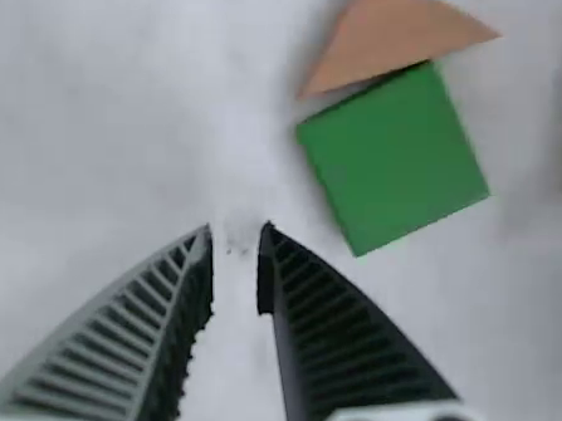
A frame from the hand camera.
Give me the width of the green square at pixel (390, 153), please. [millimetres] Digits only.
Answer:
33
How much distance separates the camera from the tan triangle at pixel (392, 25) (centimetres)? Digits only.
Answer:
12.5
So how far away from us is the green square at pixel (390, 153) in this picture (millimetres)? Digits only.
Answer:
128
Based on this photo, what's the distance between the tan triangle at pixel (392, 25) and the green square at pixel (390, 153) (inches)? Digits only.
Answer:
1.1
